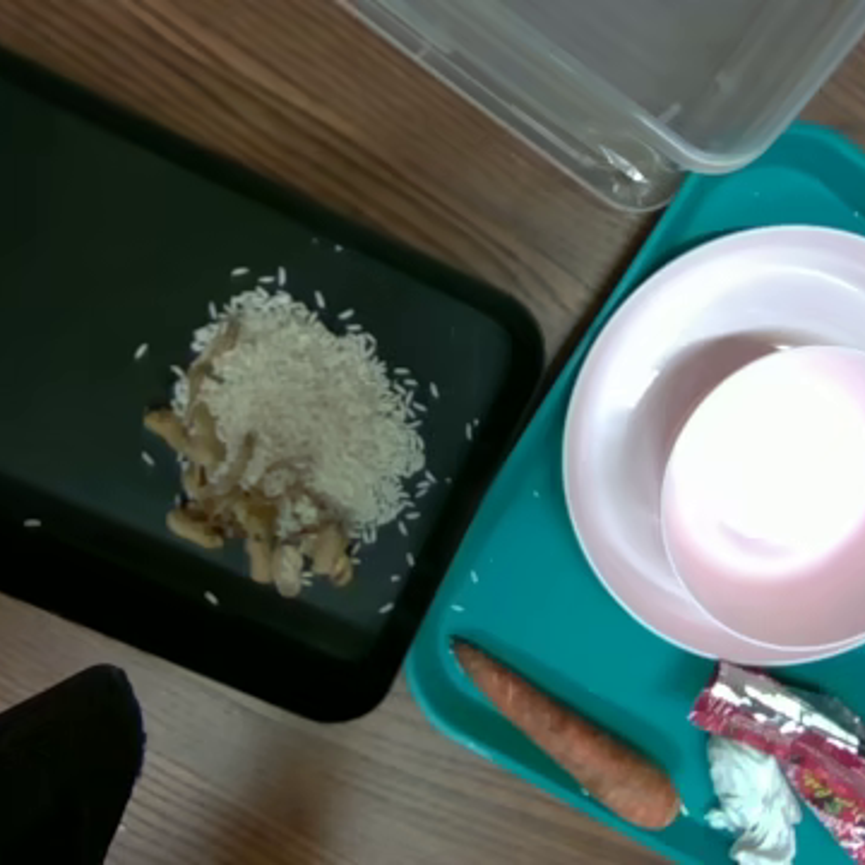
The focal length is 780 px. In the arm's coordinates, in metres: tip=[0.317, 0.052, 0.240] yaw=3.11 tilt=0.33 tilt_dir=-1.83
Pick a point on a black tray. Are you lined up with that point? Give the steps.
Black tray: at (13, 236)
Where the gripper would land: (467, 436)
Offset right in the picture ~ -0.185 m
Offset up in the picture ~ 0.081 m
Picture right, in the arm's axes = (cos(yaw), sin(yaw)) = (cos(3.11), sin(3.11)) = (-1.000, 0.032)
Picture up, in the arm's axes = (-sin(yaw), cos(yaw)) = (-0.032, -1.000)
Move = offset right * picture right + offset up * picture up = -0.185 * (-1.000, 0.032) + 0.081 * (-0.032, -1.000) = (0.182, -0.087) m
Target = tip + move = (0.317, 0.052) + (0.182, -0.087) = (0.499, -0.035) m
Distance to move = sqrt(0.182**2 + (-0.087)**2) = 0.202 m
Lined up (within 0.02 m)? 0.202 >= 0.02, so no
